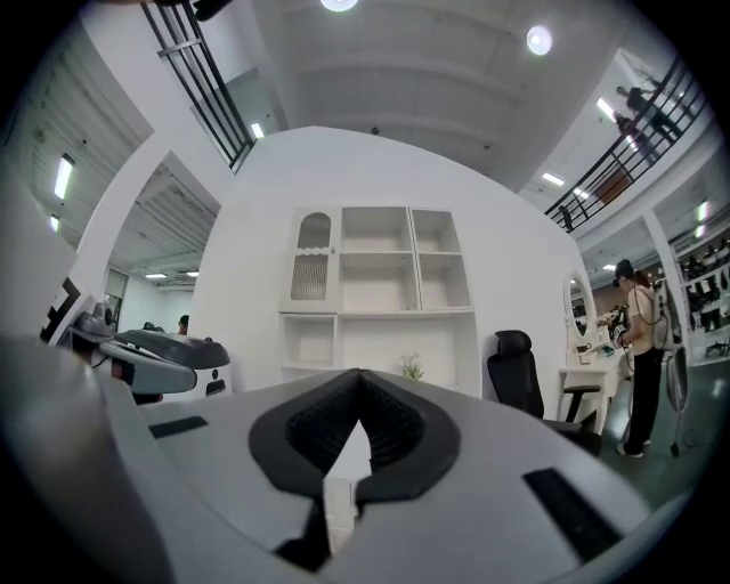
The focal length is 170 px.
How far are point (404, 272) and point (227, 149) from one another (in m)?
3.027

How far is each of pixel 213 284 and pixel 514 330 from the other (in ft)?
7.697

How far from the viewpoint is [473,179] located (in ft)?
4.760

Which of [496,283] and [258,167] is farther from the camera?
[258,167]

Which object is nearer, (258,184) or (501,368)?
(501,368)

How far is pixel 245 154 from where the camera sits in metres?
1.909

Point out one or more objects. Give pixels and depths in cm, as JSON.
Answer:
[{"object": "plant", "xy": [411, 367], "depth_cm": 81.5}]

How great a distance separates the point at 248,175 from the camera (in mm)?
1621

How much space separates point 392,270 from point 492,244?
34.64 inches

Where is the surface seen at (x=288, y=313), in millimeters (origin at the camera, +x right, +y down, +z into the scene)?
(-371, 122, 801)

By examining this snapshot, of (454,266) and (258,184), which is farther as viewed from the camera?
(258,184)

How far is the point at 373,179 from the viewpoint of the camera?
1.422m

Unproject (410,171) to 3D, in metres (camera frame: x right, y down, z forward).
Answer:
(0.453, -1.139, 1.461)

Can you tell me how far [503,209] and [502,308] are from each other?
1036 millimetres

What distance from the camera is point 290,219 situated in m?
1.324

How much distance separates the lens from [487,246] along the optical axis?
3.846 ft

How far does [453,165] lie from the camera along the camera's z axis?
1521 millimetres

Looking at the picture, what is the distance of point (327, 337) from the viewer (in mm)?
1015
